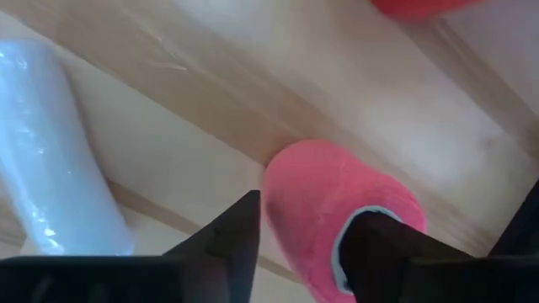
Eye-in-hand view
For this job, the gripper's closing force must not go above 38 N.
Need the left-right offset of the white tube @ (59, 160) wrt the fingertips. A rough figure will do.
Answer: 3 in to the left
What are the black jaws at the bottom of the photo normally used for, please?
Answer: They are normally used for gripping and holding objects.
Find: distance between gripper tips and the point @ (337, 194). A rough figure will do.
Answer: 1 in
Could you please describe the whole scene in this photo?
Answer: A light wooden surface with darker bands is seen from above, with black gripper jaws at the bottom edge near a pink item that has a pale rim around its opening. A white, shiny, roll-shaped item lies on the left. Part of a red object shows at the top edge.
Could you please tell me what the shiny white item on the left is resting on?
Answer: On a wooden surface
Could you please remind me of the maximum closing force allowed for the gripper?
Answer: The maximum closing force allowed is 38 N.
